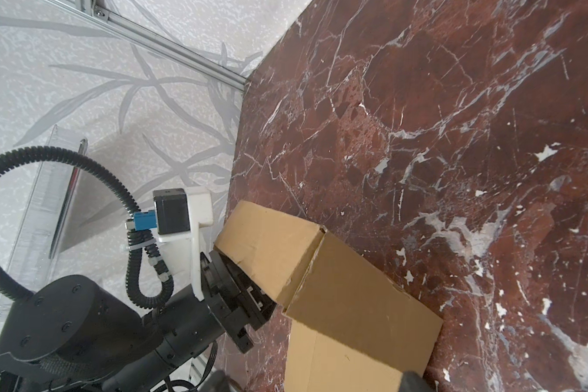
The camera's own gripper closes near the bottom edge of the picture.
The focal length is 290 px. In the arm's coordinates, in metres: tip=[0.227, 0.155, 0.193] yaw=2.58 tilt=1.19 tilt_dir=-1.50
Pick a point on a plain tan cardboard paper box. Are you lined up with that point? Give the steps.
Plain tan cardboard paper box: at (365, 332)
Where the gripper would land if it went straight down: (540, 361)
Error right in the picture ≈ -0.063 m
Error up in the picture ≈ 0.017 m
Picture right, in the arm's axes = (cos(yaw), sin(yaw)) = (cos(2.58), sin(2.58)) = (-0.846, 0.533)
Picture up, in the arm's axes = (-sin(yaw), cos(yaw)) = (-0.533, -0.846)
Move = error right × picture right + error up × picture up = -0.063 × (-0.846, 0.533) + 0.017 × (-0.533, -0.846) = (0.044, -0.048) m
Target = tip + move = (0.227, 0.155) + (0.044, -0.048) = (0.271, 0.107) m
Distance to move = √(0.044² + (-0.048)²) = 0.065 m
Lined up (within 0.02 m)? 0.065 ≥ 0.02, so no
